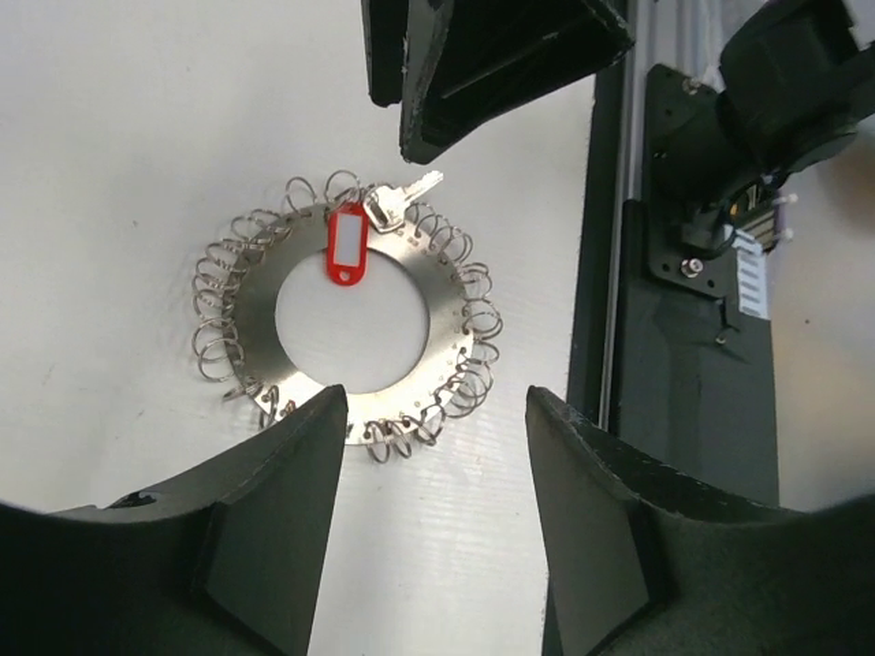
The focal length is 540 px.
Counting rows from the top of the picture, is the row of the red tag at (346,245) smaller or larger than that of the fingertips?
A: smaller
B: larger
A
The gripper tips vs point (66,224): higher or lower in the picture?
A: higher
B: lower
B
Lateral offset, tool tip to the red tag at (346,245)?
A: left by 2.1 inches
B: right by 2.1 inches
A
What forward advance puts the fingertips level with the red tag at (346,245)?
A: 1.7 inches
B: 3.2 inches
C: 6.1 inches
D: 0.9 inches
C
